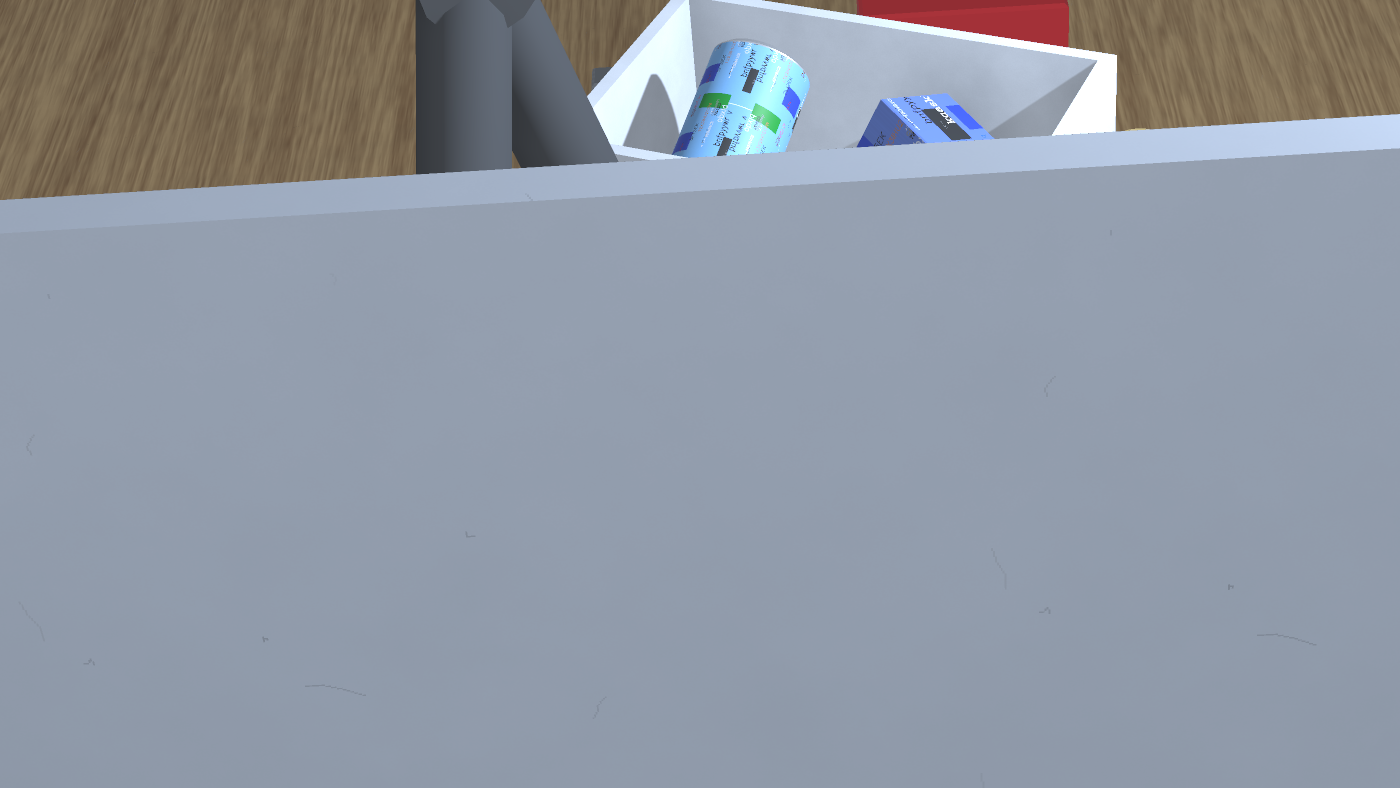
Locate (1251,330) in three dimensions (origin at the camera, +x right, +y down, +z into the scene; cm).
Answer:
(18.2, -2.1, 90.7)

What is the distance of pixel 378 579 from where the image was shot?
0.973 meters

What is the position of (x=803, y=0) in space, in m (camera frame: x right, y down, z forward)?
(0.145, -0.551, 3.836)

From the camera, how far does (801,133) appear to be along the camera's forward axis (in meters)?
1.842

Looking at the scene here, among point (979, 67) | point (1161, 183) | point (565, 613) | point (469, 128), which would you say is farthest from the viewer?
point (979, 67)

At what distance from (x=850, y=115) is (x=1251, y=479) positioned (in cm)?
90.1

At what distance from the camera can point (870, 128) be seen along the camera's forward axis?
5.690ft

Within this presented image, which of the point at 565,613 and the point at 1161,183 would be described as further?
the point at 565,613

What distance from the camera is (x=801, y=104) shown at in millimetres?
1741

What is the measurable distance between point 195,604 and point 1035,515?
300 mm

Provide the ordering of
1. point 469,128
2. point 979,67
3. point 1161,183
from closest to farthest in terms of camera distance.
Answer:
point 1161,183 → point 469,128 → point 979,67

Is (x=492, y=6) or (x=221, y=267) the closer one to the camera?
(x=221, y=267)

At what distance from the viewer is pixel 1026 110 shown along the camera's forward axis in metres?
1.756

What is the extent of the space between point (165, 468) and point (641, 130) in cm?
87.9

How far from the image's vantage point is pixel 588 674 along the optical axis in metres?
1.000

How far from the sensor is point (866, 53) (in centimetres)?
178.1

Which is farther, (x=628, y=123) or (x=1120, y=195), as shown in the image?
(x=628, y=123)

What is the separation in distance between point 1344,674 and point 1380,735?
36mm

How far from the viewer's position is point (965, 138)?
67.96 inches

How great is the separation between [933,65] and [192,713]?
2.915ft

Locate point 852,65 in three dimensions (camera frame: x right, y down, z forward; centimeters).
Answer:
(10.0, -21.5, 179.1)

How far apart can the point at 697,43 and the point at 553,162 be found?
0.357 m

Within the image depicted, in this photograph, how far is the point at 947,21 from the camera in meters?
2.974
